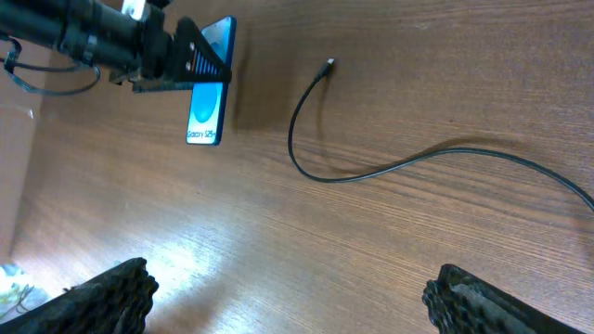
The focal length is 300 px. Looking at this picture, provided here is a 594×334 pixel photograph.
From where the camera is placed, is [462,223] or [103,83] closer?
[462,223]

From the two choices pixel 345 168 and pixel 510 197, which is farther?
pixel 345 168

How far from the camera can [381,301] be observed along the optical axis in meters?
0.297

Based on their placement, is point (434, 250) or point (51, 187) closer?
point (434, 250)

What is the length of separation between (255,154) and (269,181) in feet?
0.141

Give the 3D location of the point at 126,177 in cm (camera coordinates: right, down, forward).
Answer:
(-30.4, 2.1, 54.3)

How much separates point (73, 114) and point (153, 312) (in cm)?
49.4

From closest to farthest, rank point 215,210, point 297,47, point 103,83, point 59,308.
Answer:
point 59,308 < point 297,47 < point 215,210 < point 103,83

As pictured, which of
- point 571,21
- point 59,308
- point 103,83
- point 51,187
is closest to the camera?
point 59,308

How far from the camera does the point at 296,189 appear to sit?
0.360 m

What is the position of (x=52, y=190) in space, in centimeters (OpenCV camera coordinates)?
(-55.7, 5.7, 68.6)

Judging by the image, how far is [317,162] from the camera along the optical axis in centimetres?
35.0

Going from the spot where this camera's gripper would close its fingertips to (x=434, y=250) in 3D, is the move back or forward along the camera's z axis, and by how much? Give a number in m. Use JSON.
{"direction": "forward", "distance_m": 0.184}

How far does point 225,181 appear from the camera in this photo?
1.376ft

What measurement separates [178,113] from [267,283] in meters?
0.302

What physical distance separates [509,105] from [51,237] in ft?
2.813

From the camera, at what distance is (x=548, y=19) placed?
25.5 centimetres

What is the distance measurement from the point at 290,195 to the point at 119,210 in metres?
0.363

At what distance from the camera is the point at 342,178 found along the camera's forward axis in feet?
1.089

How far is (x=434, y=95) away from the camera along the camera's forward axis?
29.5 cm

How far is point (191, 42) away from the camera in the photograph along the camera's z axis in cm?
30.3

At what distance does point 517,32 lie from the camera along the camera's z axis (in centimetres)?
26.5

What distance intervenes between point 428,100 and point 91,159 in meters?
0.636

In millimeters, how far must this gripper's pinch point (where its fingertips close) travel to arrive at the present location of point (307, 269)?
260

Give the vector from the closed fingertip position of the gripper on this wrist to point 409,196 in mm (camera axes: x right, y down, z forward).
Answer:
(113, -5, 200)

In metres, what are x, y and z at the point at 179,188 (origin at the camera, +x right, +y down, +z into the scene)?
(-0.178, 0.035, 0.466)

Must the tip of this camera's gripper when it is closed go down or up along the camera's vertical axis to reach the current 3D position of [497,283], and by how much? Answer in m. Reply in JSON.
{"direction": "down", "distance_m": 0.064}
